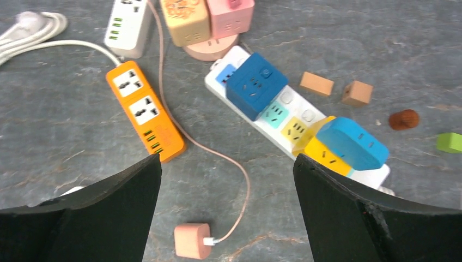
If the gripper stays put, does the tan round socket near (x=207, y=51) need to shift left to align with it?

Nope.

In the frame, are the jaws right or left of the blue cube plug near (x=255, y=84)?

Left.

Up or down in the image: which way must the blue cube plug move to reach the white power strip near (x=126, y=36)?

Up.

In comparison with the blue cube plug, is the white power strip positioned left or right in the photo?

Left.

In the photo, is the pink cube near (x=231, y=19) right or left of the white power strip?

Right.

